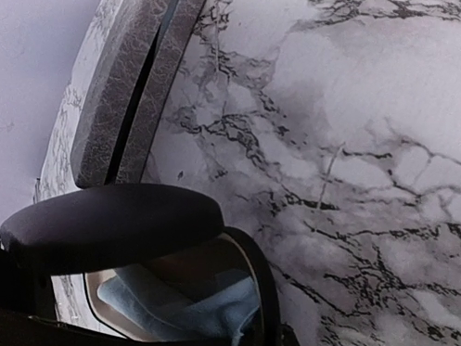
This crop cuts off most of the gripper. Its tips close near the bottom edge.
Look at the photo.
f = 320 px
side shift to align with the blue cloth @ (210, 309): Left: 22 mm
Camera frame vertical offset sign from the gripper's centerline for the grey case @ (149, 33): Up
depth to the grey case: 159 mm
